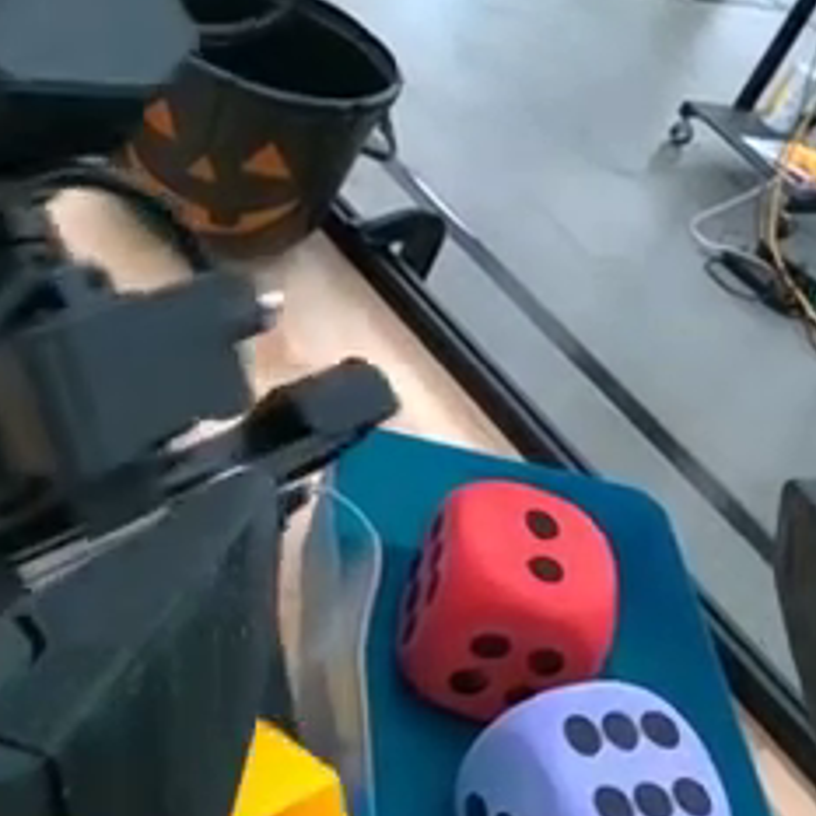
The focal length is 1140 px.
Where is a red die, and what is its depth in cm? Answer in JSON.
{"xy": [513, 579], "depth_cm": 48.9}
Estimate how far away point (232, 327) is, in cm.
25.9
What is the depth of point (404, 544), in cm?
58.1
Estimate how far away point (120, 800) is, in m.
0.066
